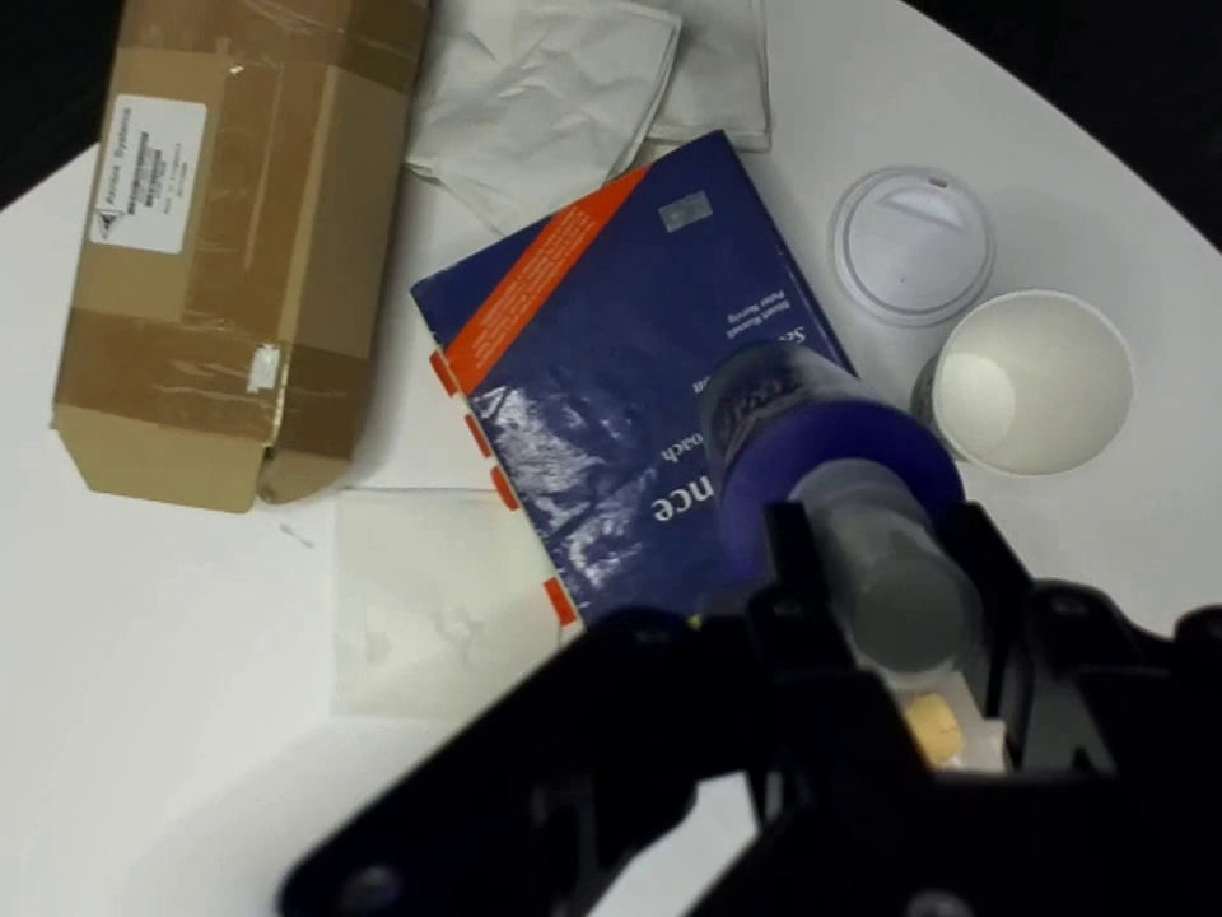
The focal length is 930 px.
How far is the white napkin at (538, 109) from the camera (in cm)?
52.6
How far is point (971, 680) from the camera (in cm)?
14.3
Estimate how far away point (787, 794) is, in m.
0.102
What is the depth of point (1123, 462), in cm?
52.6
